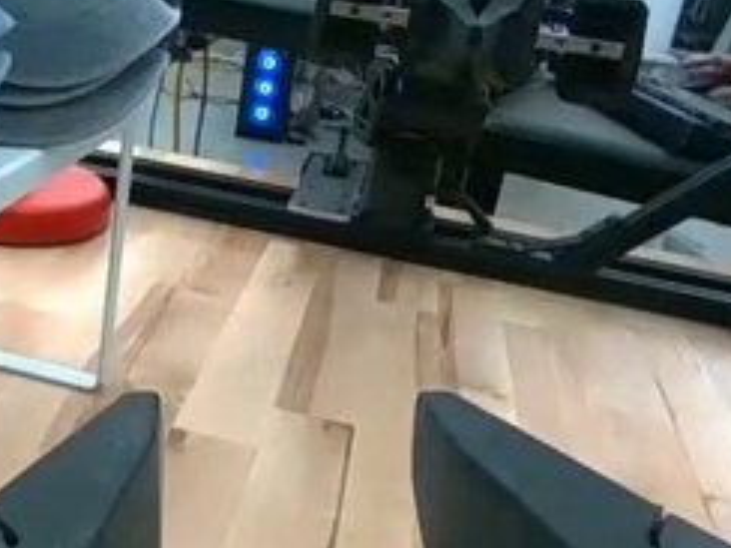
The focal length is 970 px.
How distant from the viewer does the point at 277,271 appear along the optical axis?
2.350 ft

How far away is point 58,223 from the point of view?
680 millimetres

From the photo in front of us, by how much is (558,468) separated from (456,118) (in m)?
0.685

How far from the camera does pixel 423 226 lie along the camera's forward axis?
2.569 ft

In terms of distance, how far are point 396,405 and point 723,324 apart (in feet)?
1.103

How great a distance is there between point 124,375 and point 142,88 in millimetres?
205

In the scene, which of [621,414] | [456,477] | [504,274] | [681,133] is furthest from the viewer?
[681,133]

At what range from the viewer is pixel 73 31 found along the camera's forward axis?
1.098ft

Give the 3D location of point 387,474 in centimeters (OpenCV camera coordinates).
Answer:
(0.9, 9.9, 48.7)

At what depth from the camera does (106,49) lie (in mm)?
342

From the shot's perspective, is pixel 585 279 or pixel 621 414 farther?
pixel 585 279

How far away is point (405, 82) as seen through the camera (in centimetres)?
74.2

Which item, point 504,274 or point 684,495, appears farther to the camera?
point 504,274

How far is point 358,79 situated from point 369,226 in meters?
0.116

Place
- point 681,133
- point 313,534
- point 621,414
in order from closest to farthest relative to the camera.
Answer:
point 313,534, point 621,414, point 681,133

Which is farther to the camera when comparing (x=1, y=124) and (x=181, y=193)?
(x=181, y=193)

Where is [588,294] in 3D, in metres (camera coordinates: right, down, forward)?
(0.167, 0.016, 0.785)

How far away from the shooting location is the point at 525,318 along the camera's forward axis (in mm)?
717

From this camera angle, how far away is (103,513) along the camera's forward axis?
73mm

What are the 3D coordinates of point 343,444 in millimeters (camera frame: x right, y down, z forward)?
(-13, 88, 506)

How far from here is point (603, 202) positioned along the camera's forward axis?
105.0 centimetres

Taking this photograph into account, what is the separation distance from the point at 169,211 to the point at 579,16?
36.0cm

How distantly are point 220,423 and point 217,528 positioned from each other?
0.292ft
